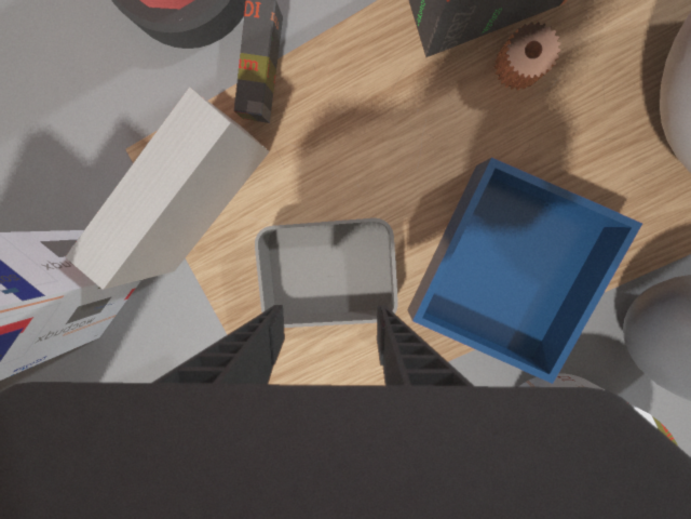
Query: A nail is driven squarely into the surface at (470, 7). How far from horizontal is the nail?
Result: 0 deg
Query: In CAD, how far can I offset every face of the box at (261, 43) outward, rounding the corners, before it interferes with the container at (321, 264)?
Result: 0.065 metres
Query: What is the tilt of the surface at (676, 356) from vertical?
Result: 27 deg
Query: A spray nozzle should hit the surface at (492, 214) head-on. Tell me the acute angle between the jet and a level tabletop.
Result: 90 deg
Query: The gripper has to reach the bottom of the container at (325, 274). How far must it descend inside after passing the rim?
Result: 0.021 metres
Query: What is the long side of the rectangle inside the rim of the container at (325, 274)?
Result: 0.079 metres
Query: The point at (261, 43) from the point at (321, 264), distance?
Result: 0.133 metres
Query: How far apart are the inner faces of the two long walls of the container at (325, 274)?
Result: 0.058 metres
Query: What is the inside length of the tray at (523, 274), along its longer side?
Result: 0.093 metres
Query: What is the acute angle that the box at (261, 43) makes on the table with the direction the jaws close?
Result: 81 deg
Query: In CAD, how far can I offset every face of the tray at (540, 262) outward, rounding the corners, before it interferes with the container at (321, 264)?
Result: 0.011 metres
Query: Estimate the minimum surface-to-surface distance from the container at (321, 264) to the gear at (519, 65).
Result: 0.107 metres
